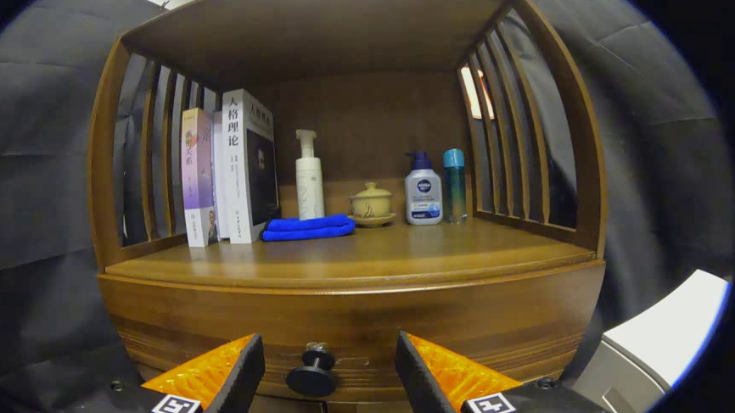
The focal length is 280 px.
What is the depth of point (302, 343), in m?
0.22
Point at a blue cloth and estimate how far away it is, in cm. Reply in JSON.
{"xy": [280, 225], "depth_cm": 40.9}
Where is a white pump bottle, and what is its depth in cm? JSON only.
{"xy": [311, 178], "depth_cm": 45.6}
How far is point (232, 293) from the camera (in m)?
0.22
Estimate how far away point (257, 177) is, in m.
0.44
